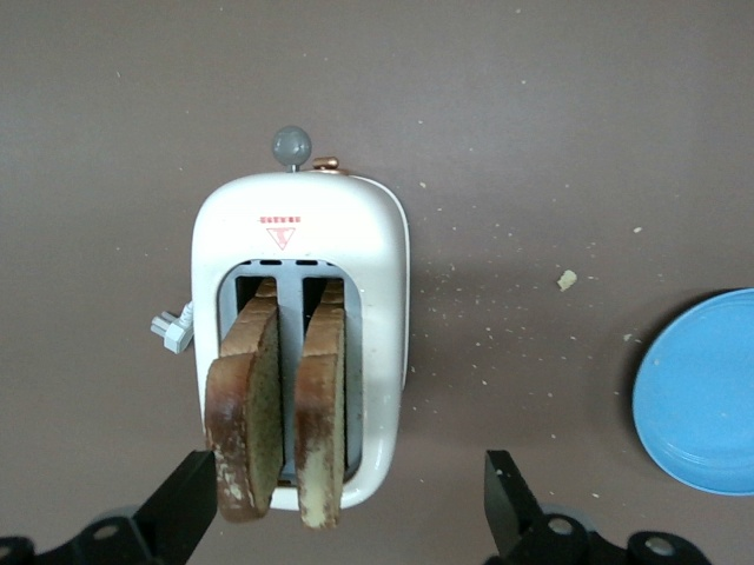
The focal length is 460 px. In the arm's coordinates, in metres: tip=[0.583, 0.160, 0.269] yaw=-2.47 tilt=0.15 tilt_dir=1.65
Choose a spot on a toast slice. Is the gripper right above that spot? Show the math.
Toast slice: at (321, 411)
Where the gripper would land: (380, 348)
Gap right in the image: about -0.020 m
Gap up in the image: about -0.003 m
Image right, in the arm's axes = (cos(yaw), sin(yaw)) = (cos(-2.47), sin(-2.47)) = (-0.783, -0.622)
Image up, in the arm's axes = (-sin(yaw), cos(yaw)) = (0.622, -0.783)
Move = gap right * image right + gap up * image up = -0.020 * (-0.783, -0.622) + (-0.003) * (0.622, -0.783) = (0.014, 0.015) m
Goal = tip + move = (0.583, 0.160) + (0.014, 0.015) = (0.597, 0.175) m
Length of the move = sqrt(0.014^2 + 0.015^2) = 0.021 m
Lined up (within 0.02 m)? 0.021 >= 0.02, so no
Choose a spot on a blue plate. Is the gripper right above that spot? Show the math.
Blue plate: at (695, 381)
Where the gripper would land: (380, 348)
Gap right in the image: about 0.282 m
Gap up in the image: about -0.087 m
Image right, in the arm's axes = (cos(yaw), sin(yaw)) = (cos(-2.47), sin(-2.47)) = (-0.783, -0.622)
Image up, in the arm's axes = (-sin(yaw), cos(yaw)) = (0.622, -0.783)
Move = gap right * image right + gap up * image up = 0.282 * (-0.783, -0.622) + (-0.087) * (0.622, -0.783) = (-0.275, -0.107) m
Goal = tip + move = (0.583, 0.160) + (-0.275, -0.107) = (0.308, 0.053) m
Length of the move = sqrt((-0.275)^2 + (-0.107)^2) = 0.295 m
Lined up (within 0.02 m)? 0.295 >= 0.02, so no
